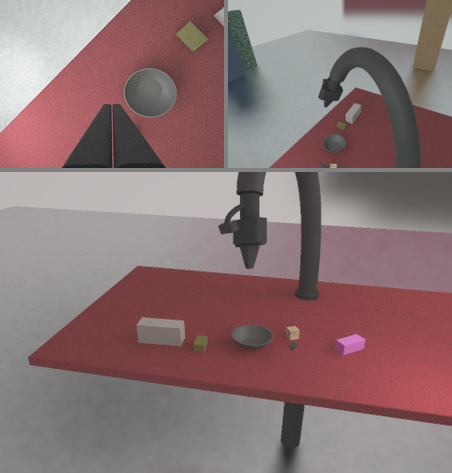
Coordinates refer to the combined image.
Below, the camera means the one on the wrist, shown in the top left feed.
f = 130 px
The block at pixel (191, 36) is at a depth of 277 millimetres.
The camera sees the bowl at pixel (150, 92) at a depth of 345 millimetres.
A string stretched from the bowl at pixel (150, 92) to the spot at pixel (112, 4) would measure 968 millimetres.
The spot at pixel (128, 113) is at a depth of 378 millimetres.
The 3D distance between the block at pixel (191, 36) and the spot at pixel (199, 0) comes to 81 millimetres.
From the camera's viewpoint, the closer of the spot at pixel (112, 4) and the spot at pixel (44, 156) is the spot at pixel (44, 156).
